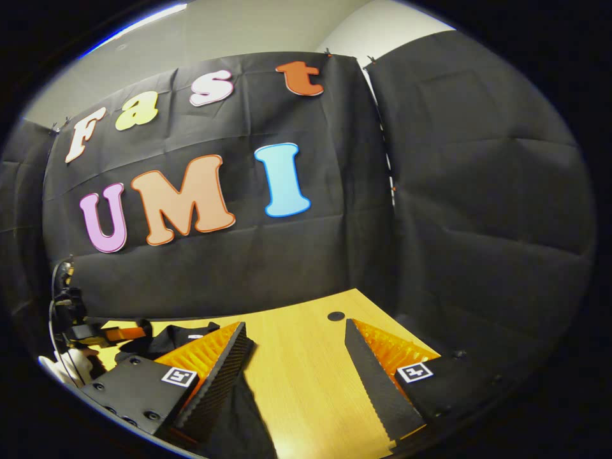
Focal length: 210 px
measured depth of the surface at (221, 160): 64.0 centimetres
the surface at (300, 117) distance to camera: 67.7 centimetres
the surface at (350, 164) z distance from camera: 73.3 centimetres
